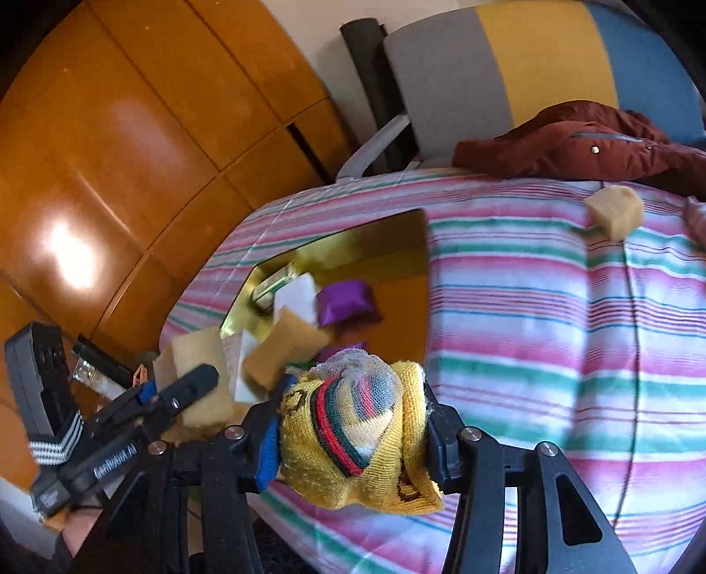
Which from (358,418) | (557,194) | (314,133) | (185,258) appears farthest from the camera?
(314,133)

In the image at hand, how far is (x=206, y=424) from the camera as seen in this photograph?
6.14 inches

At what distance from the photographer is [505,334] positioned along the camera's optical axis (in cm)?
20.1

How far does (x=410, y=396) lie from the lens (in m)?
0.09

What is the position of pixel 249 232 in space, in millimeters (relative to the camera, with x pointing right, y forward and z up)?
(-277, 675, 206)

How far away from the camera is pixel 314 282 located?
0.38m

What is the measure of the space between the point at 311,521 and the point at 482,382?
7.23 inches

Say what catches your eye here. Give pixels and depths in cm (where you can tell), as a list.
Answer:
- dark red jacket (574,141)
- loose sponge cube (613,212)
- bedspread (552,331): 17.9 cm
- rolled yellow striped sock (358,437): 7.7 cm
- purple pouch (347,303): 28.5 cm

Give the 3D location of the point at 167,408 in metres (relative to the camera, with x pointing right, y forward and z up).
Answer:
(-0.112, 0.129, -0.060)

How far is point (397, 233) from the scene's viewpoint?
0.31 meters

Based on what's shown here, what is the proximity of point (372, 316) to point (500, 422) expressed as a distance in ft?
0.56

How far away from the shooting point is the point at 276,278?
0.38 metres

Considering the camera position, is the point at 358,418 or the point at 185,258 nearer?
the point at 358,418

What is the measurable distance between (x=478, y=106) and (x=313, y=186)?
0.80 m

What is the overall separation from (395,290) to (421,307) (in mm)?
42

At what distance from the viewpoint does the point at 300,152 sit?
3.462 feet

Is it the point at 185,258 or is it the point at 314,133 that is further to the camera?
the point at 314,133

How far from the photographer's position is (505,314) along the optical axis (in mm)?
211
